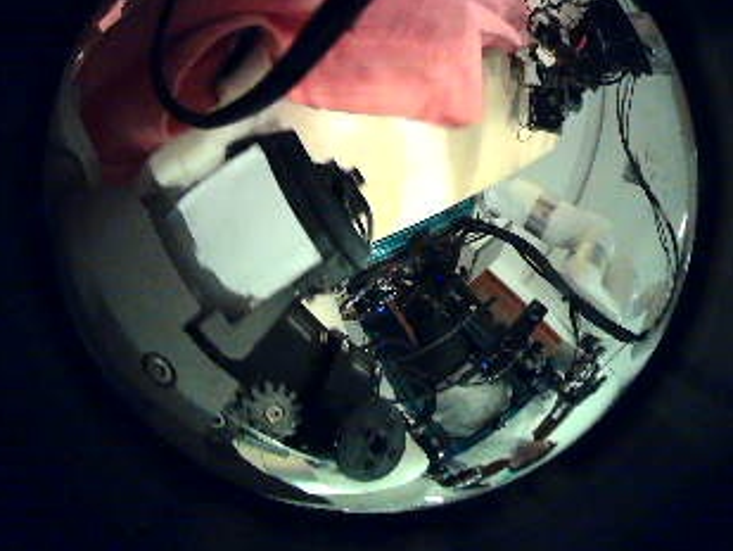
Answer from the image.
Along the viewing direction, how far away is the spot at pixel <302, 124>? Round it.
From the look of it, the spot at pixel <302, 124> is 10 centimeters from the camera.
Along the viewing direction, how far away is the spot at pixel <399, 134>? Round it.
From the look of it, the spot at pixel <399, 134> is 13 centimeters from the camera.
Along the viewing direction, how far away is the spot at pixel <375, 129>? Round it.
From the look of it, the spot at pixel <375, 129> is 12 centimeters from the camera.
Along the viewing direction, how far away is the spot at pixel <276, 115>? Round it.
From the look of it, the spot at pixel <276, 115> is 8 centimeters from the camera.
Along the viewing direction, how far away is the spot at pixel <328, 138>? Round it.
From the look of it, the spot at pixel <328, 138> is 11 centimeters from the camera.
